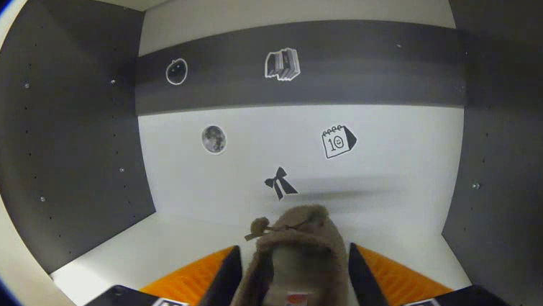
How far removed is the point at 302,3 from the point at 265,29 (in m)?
0.064

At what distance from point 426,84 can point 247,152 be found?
25.1cm

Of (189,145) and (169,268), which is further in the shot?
(189,145)

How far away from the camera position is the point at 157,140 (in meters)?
0.348

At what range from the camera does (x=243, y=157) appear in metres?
0.308

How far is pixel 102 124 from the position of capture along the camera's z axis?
28.4 cm

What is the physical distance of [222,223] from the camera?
34.8 cm

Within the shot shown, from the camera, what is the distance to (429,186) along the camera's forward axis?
0.247 meters

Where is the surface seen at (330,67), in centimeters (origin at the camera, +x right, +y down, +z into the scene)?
(6.8, -11.7, 25.1)

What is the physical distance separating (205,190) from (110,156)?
173 millimetres

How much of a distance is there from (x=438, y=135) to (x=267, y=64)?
0.239 meters

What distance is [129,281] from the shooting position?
20.3 centimetres

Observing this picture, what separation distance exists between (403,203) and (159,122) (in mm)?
390

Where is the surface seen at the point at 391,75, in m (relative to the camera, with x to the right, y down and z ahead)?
(0.141, -0.105, 0.232)

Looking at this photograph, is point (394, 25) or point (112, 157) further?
point (112, 157)

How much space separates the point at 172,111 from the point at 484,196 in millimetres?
432

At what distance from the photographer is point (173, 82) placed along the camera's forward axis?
1.034 feet

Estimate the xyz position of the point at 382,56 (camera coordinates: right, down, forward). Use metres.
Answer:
(0.130, -0.133, 0.229)

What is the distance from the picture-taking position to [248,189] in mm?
318

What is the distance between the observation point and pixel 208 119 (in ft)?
1.022

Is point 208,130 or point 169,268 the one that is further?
point 208,130
